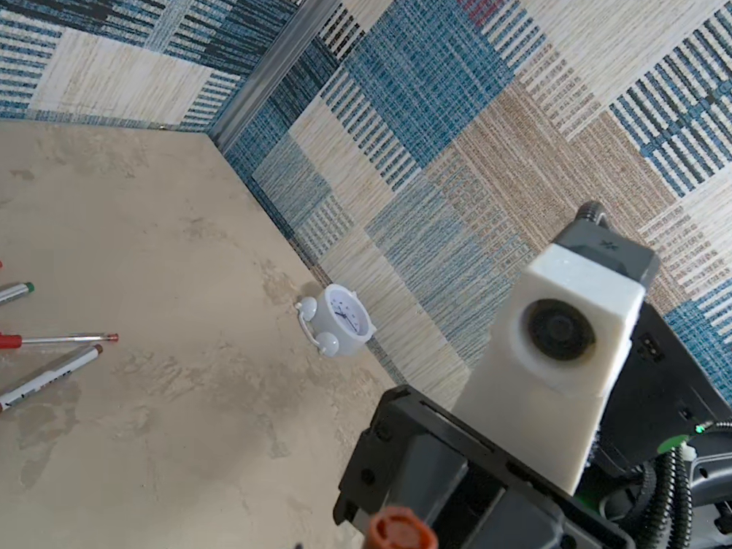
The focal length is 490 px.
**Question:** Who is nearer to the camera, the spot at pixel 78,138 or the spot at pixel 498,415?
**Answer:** the spot at pixel 498,415

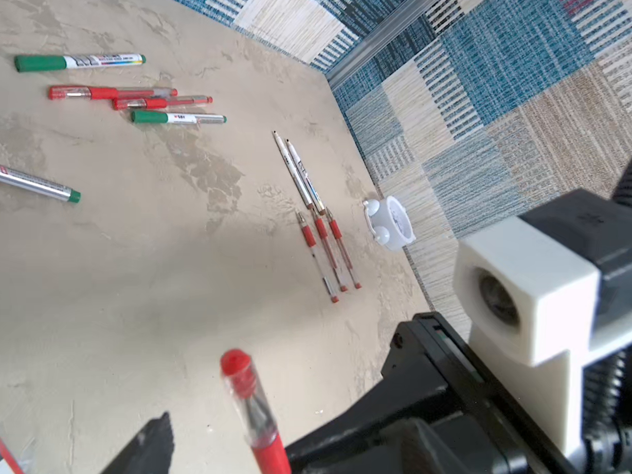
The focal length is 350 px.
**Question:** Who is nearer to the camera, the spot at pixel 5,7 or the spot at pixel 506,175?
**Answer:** the spot at pixel 5,7

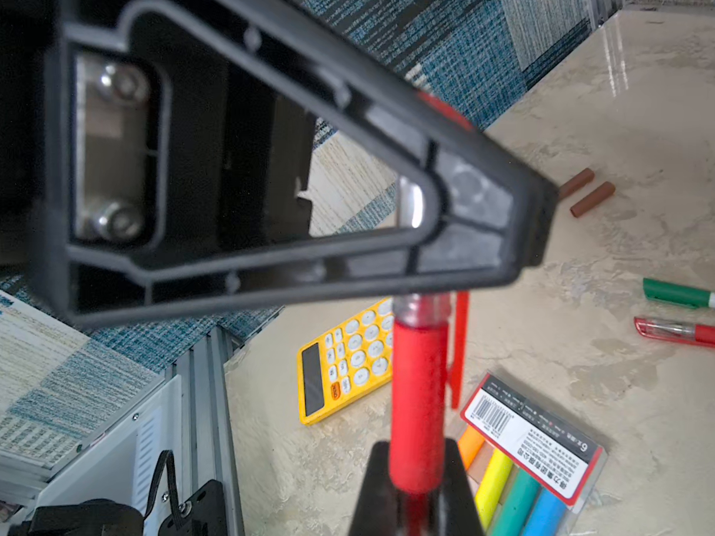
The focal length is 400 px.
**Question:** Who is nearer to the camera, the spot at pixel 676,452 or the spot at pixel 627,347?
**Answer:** the spot at pixel 676,452

